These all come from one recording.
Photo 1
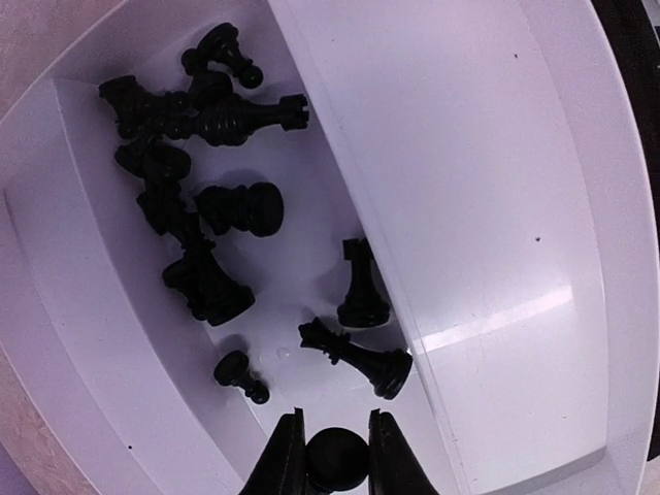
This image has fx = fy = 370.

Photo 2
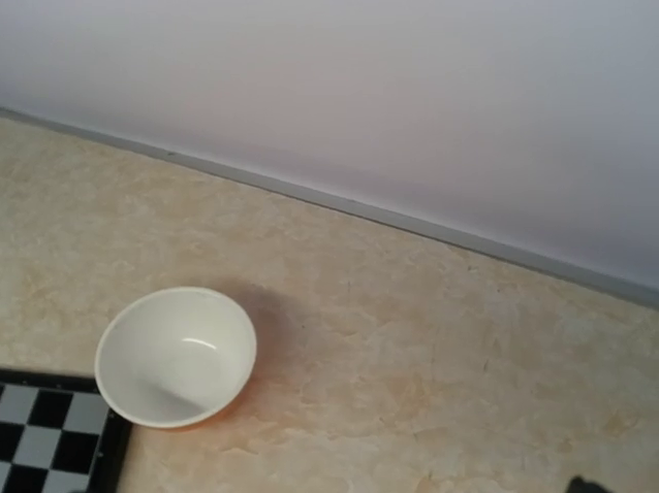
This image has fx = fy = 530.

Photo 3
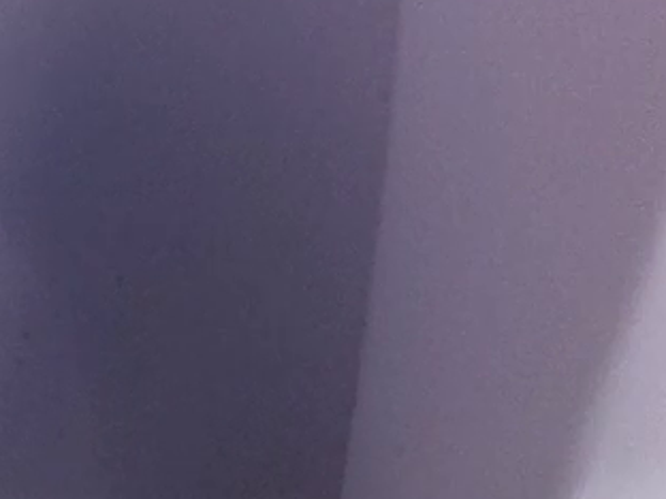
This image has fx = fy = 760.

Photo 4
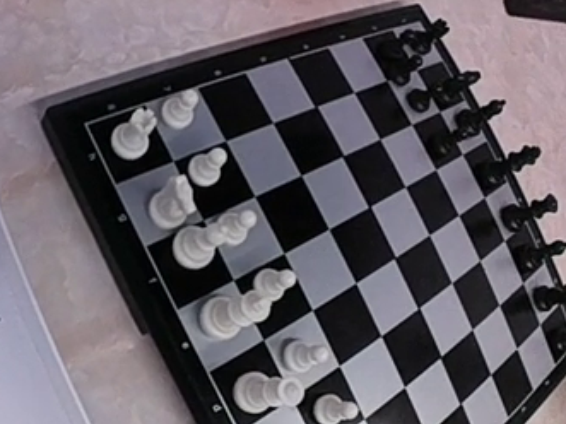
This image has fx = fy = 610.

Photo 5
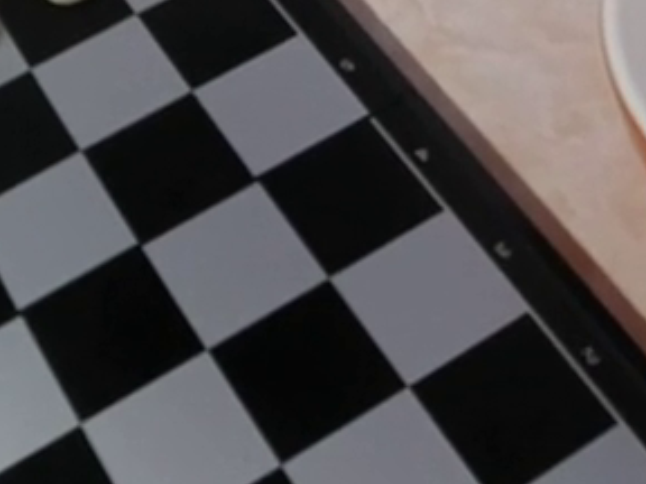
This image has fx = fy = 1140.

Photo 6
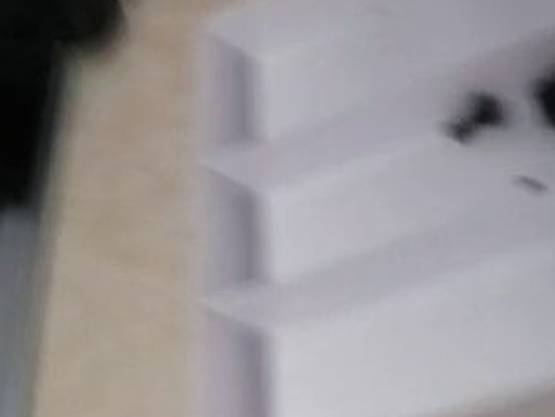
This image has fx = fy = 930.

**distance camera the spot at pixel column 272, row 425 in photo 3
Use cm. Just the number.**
7.0

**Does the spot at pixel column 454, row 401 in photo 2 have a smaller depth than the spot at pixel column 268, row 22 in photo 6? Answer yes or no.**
Yes

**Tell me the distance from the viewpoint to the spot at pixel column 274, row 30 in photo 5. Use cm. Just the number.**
29.2

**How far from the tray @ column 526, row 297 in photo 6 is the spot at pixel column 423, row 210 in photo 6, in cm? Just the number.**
6.8

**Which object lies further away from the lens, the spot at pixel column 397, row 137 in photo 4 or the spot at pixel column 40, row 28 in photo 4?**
spot at pixel column 397, row 137 in photo 4

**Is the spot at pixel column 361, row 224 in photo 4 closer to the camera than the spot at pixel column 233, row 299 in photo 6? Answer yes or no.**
Yes

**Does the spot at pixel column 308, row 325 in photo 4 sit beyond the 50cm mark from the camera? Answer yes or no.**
No

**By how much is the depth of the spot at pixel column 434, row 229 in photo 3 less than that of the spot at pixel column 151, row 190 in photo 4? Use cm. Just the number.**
21.5

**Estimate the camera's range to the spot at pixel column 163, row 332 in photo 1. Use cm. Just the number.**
11.7

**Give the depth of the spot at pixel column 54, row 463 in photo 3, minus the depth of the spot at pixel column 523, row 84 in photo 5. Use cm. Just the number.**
-22.5

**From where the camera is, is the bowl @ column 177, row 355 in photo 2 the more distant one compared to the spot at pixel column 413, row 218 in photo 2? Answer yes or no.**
No

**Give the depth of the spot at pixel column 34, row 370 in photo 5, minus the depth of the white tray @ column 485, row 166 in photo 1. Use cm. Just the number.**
13.7

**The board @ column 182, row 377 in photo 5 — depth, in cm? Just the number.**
24.5

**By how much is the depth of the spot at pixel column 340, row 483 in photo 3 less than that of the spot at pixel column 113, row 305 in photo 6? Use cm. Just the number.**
38.2

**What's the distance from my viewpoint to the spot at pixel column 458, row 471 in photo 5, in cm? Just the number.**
23.0

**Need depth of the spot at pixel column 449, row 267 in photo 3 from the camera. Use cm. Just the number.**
6.0

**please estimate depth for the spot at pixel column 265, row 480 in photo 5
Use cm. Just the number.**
23.2

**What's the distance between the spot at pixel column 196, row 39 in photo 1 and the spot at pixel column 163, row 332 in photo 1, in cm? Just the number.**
10.7

